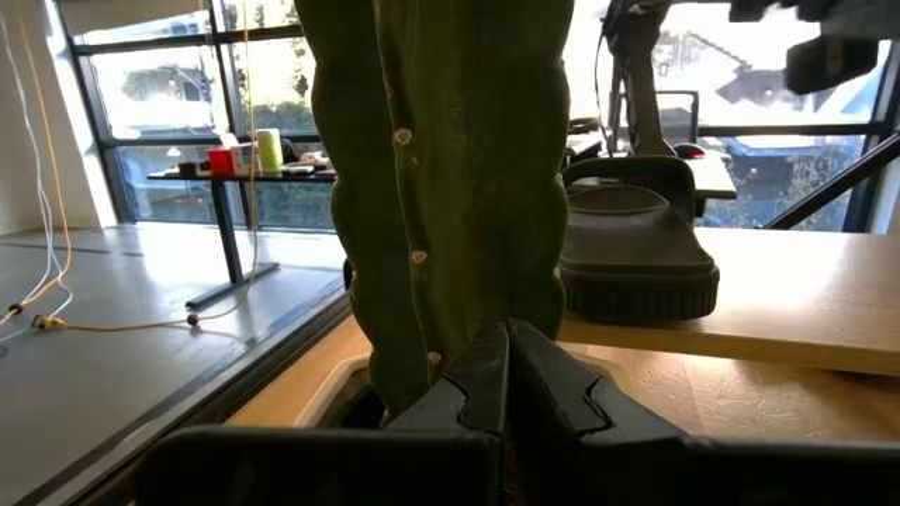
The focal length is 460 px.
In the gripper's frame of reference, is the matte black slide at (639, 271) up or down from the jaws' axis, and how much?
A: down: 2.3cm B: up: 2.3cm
A: down: 2.3cm
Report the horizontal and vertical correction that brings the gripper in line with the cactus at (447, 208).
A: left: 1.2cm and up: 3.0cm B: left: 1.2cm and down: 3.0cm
A: left: 1.2cm and up: 3.0cm
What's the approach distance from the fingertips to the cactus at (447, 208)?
0.8cm.
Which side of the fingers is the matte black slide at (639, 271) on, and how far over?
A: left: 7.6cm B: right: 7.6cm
B: right: 7.6cm
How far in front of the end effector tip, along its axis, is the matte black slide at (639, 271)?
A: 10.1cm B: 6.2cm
A: 10.1cm
